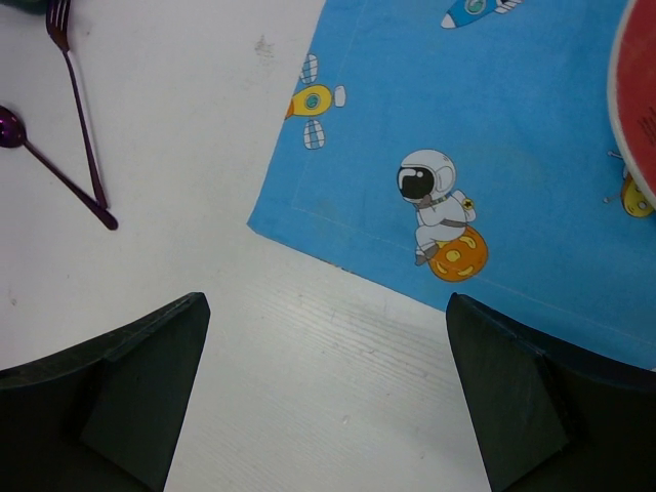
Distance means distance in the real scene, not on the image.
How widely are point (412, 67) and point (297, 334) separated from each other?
7.62 inches

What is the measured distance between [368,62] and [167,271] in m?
0.222

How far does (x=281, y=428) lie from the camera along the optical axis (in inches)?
11.41

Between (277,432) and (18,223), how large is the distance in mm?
334

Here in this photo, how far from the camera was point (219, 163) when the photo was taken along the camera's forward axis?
0.311 meters

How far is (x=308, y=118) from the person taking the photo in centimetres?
28.3

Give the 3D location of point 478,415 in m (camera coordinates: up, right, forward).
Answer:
(-0.050, 0.045, 0.117)

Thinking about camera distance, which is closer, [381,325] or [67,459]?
[67,459]

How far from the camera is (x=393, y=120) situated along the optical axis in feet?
0.852

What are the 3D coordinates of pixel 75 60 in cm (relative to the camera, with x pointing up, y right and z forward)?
(17.1, -23.3, 37.2)

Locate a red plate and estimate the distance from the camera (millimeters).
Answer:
[638,92], 194 millimeters

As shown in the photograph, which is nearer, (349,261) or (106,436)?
(106,436)

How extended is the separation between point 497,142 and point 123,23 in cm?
32.9

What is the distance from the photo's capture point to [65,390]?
0.070m

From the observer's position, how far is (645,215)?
0.682 feet

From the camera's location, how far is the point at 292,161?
0.287 metres

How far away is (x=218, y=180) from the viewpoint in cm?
31.1

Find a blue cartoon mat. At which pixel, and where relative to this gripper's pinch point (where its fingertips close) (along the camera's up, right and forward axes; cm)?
[492, 123], offset (9.2, 9.9, 8.8)
